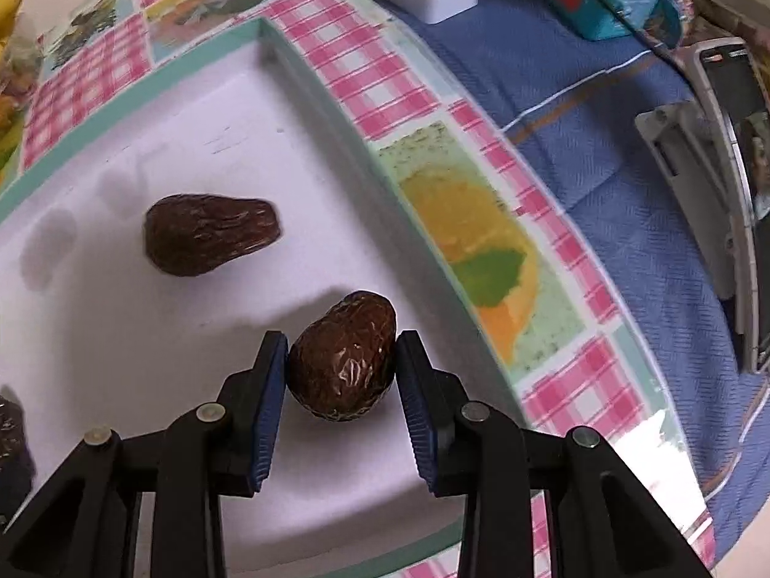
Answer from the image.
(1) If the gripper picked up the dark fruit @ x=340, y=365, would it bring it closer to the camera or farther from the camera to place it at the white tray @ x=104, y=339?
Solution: farther
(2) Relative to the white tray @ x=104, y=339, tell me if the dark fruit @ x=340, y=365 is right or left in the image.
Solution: right
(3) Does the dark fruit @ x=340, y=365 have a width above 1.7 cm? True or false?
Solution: true
